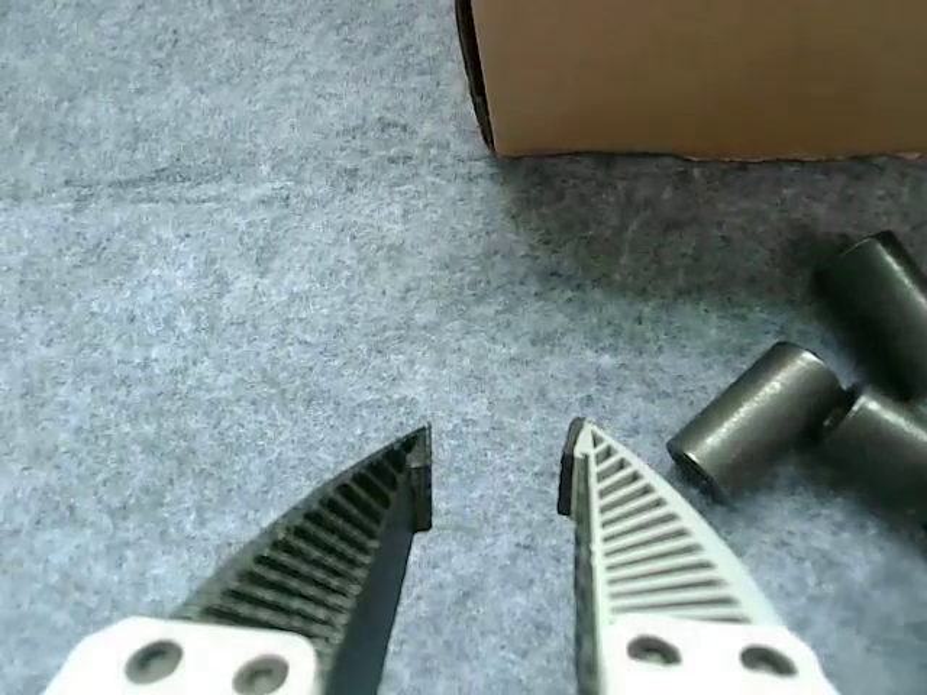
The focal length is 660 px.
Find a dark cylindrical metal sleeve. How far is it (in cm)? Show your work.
Position in the image: (774, 409)
Edges: (696, 478), (823, 364)
Size in pixels = √((823 − 696)² + (478 − 364)²) = 171 px
True size ≈ 3.2 cm
Distance from the camera = focal length × true size ÷ size in pixels = 660 × 3.2 ÷ 171 = 12.4 cm
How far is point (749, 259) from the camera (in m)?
0.146
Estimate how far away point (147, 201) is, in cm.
16.7
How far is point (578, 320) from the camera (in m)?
0.147
